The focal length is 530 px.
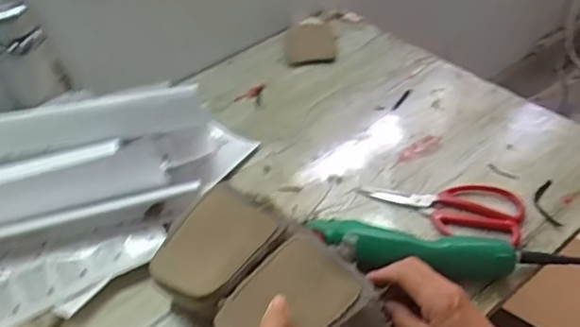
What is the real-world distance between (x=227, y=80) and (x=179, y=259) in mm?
525

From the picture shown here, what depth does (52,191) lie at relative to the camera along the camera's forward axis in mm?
690

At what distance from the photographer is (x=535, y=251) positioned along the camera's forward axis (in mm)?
579

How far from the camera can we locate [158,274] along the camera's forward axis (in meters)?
0.506

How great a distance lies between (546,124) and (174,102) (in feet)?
1.642

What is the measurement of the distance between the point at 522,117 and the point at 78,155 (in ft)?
1.954

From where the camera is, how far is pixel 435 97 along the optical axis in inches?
32.52

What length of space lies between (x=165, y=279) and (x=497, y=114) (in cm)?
51.8

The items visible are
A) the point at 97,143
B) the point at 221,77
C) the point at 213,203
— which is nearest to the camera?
the point at 213,203

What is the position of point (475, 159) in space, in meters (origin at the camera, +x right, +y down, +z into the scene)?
(0.239, -0.005, 0.689)

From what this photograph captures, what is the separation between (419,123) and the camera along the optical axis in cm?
76.5

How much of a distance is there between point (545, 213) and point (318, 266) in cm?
31.2

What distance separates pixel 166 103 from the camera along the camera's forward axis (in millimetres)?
669

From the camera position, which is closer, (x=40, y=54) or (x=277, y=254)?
(x=277, y=254)

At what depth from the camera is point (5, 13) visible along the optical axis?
0.651m

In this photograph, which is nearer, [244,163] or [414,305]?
[414,305]

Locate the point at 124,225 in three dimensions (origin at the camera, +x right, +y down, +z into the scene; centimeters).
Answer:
(-20.3, 7.6, 65.3)

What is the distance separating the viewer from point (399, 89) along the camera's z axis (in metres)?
0.829

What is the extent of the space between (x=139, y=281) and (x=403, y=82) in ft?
1.633

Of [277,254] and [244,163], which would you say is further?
[244,163]

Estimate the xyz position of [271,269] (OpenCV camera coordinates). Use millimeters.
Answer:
(-17, 98, 492)

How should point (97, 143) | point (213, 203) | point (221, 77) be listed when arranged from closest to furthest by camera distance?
1. point (213, 203)
2. point (97, 143)
3. point (221, 77)

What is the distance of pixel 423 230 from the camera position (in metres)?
0.638
